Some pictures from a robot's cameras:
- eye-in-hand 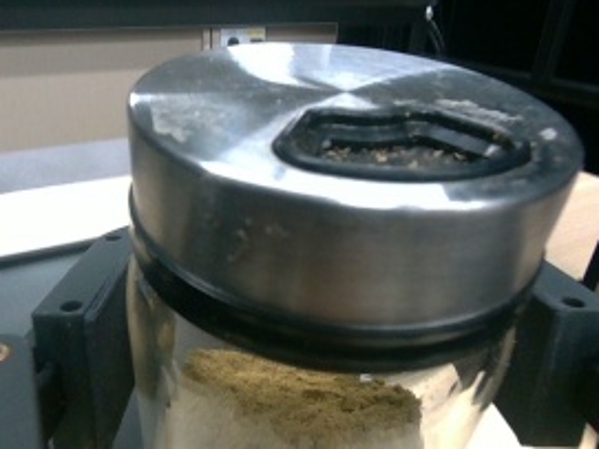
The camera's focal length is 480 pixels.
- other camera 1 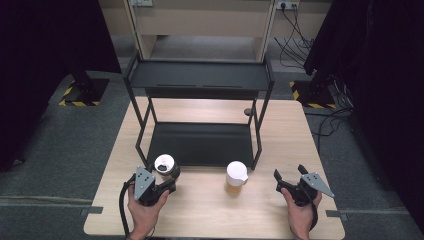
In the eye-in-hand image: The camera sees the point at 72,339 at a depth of 3 inches.
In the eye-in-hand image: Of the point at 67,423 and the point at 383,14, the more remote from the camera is the point at 383,14.
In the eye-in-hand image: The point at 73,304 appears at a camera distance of 3 inches.
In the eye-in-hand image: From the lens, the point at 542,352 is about 3 inches away.
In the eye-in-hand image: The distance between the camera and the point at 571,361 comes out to 3 inches.
